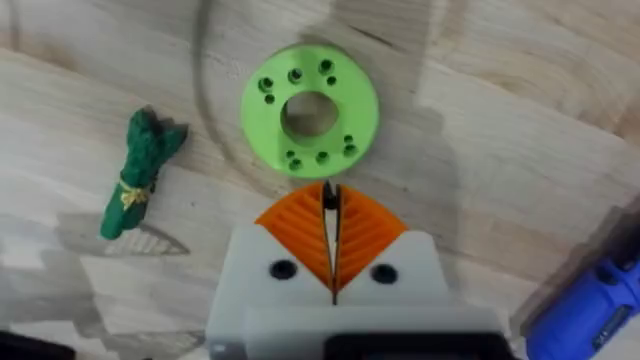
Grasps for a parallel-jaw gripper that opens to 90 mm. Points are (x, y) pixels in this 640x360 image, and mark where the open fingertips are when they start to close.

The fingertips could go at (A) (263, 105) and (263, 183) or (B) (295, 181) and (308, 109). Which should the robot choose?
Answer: B

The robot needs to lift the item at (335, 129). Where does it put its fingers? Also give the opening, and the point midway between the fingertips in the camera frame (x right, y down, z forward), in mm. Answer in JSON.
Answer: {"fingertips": [[311, 184], [312, 106]], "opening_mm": 60, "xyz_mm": [-9, -19, 258]}

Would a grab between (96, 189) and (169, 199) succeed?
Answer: Yes

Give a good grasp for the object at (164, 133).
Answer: [[113, 158], [169, 188]]

